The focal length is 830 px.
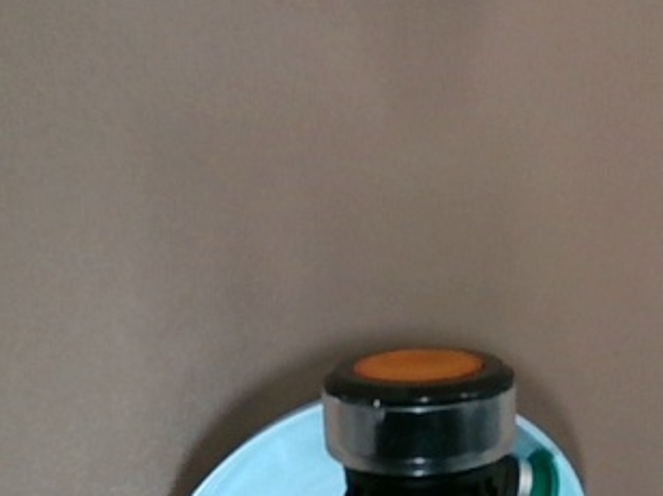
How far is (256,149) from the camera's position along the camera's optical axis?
0.999ft

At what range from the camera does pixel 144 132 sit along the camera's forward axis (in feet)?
0.980

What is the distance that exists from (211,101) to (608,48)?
0.149 metres

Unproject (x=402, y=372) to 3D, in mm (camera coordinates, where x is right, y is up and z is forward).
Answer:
(13, -23, 153)

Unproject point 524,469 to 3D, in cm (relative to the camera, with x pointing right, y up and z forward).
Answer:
(7.9, -9.1, 33.5)

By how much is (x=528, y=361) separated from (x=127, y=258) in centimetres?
16.3

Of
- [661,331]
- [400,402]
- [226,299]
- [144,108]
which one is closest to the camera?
[400,402]

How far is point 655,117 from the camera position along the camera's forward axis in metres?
0.317

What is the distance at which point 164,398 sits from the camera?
0.329 meters

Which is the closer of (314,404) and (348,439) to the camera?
(348,439)

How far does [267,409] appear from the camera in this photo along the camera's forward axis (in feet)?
1.102

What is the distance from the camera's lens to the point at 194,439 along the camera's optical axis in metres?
0.336

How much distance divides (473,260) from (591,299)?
0.184 ft

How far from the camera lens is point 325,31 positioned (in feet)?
0.966

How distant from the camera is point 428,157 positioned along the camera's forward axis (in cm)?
31.2

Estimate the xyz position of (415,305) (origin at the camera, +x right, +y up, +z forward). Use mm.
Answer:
(34, -23, 330)

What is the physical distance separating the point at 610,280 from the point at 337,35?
5.90 inches

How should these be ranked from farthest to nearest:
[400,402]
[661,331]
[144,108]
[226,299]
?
[661,331], [226,299], [144,108], [400,402]

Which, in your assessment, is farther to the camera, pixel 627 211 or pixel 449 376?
pixel 627 211

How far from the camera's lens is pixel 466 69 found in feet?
0.996

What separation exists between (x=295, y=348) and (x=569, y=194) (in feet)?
0.407

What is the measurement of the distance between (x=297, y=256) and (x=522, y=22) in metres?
0.121

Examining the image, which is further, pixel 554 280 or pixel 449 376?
pixel 554 280
